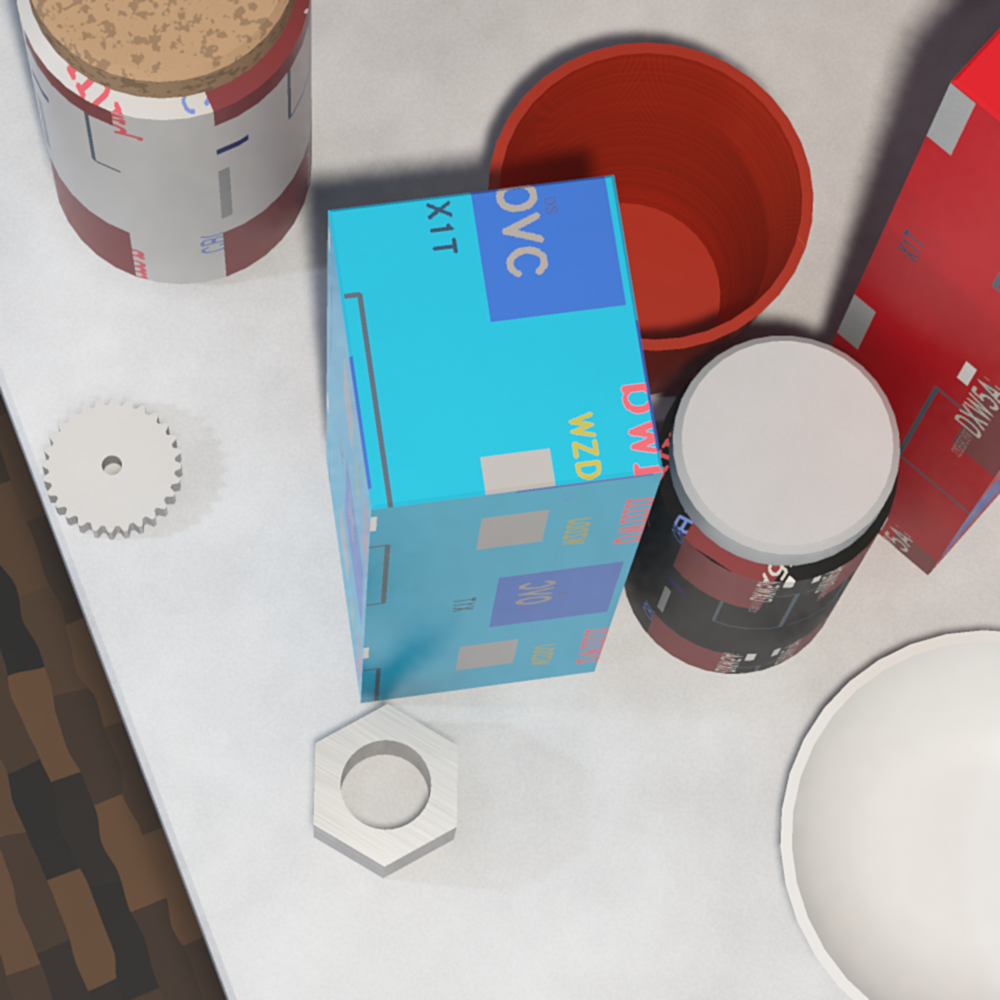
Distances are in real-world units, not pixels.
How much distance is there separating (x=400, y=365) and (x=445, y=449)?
0.022m

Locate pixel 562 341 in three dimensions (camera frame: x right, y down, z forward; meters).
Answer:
(0.014, -0.036, 0.801)

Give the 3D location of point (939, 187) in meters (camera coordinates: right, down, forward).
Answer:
(0.097, -0.069, 0.790)

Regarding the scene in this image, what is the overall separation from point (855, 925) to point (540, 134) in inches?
9.08

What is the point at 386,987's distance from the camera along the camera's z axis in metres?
0.969

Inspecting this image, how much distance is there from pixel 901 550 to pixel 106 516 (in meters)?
0.223

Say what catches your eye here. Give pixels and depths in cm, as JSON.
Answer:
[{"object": "nut", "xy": [403, 744], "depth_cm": 96.7}, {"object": "gear", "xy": [122, 490], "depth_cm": 99.3}]

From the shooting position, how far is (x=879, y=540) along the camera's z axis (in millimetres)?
1009

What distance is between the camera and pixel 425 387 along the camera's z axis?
0.797 metres

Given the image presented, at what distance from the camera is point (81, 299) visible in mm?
1016

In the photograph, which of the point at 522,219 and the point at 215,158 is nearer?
the point at 522,219

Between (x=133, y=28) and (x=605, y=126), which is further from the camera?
(x=605, y=126)

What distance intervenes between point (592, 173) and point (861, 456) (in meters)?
0.166

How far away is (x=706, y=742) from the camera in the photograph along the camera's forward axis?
3.251 feet

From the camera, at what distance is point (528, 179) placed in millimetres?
978

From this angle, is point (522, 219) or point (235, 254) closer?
point (522, 219)

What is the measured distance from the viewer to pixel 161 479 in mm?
994

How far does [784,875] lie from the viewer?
37.55 inches
